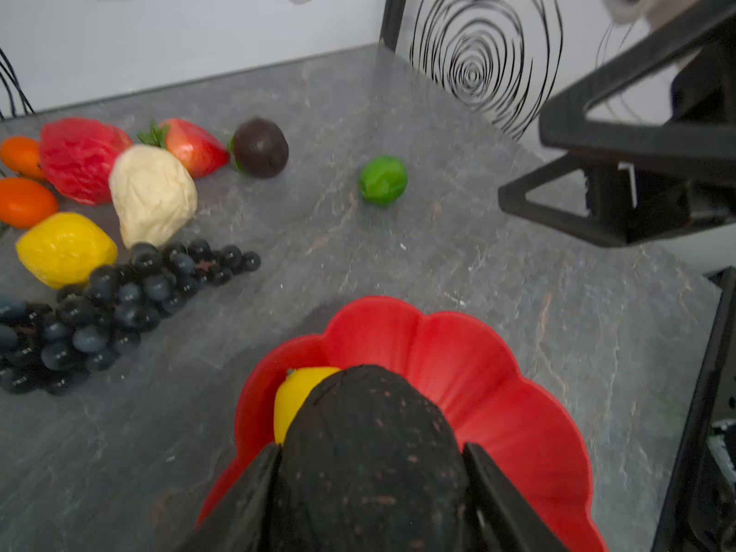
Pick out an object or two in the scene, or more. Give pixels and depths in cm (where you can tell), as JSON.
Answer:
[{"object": "avocado", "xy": [366, 419], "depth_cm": 7.6}, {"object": "fruit bowl", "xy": [485, 373], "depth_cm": 25.5}, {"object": "lemon", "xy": [299, 396]}]

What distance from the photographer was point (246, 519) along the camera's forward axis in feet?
0.22

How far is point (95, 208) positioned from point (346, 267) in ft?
0.84

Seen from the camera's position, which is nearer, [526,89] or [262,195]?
[262,195]

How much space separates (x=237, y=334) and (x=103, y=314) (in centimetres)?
9.2

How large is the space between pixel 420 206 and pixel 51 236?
1.160 ft

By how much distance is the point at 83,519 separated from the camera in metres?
0.20

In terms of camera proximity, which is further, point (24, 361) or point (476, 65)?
point (476, 65)

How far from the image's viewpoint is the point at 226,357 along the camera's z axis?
26.1cm

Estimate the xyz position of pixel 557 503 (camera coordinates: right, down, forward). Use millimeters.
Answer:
(131, 147, 209)

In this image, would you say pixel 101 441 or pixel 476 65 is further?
pixel 476 65

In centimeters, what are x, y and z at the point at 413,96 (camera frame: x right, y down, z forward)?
(8.2, -30.0, 55.4)

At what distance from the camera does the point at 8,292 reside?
259mm

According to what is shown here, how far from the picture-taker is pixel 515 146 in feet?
1.73

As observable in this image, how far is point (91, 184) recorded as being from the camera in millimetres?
288

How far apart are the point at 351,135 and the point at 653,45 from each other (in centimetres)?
39.7

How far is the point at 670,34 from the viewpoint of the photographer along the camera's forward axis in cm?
10.0

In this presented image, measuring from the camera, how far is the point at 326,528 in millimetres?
63
